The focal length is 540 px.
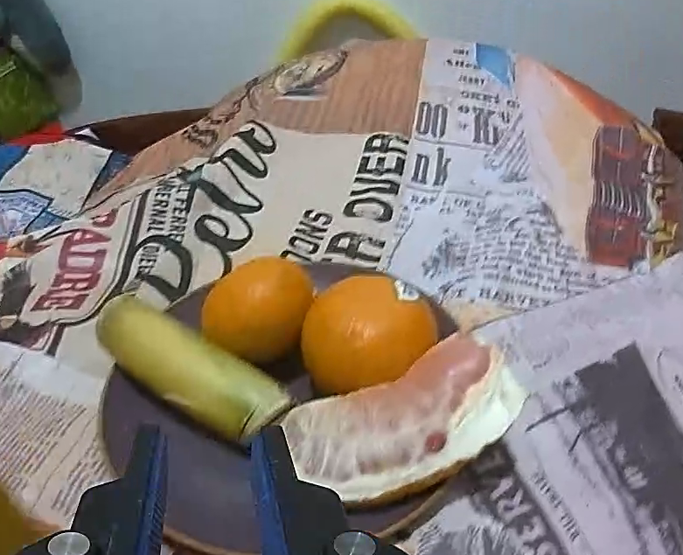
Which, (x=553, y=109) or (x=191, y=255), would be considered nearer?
(x=191, y=255)

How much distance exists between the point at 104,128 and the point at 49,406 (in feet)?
2.79

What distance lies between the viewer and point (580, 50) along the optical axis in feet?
4.25

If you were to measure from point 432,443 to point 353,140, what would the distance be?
36.0 cm

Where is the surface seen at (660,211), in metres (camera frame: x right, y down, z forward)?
(0.296, -0.062, 0.429)

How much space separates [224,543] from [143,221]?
0.964 feet

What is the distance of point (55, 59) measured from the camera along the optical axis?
143.0 centimetres

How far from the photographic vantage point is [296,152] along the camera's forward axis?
50.8 centimetres

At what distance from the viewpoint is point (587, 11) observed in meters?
1.22

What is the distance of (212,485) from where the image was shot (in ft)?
0.77

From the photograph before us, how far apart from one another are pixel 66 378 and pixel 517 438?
25.5cm

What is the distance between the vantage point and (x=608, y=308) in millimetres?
318

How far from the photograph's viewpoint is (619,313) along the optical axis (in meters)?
0.31

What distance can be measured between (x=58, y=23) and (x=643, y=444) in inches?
71.05

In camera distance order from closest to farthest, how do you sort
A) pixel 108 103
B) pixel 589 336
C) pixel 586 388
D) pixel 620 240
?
pixel 586 388, pixel 589 336, pixel 620 240, pixel 108 103

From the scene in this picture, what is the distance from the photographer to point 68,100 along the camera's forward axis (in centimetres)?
160.4

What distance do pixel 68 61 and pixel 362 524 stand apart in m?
1.71

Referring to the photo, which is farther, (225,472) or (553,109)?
(553,109)

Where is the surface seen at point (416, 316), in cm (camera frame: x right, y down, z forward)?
(3.5, 1.8, 25.0)

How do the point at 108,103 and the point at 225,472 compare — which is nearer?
the point at 225,472

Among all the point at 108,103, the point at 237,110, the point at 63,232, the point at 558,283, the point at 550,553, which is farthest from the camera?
the point at 108,103

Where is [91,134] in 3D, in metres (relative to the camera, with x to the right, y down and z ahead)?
(-0.485, -0.297, 0.974)

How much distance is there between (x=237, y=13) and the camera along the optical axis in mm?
1378
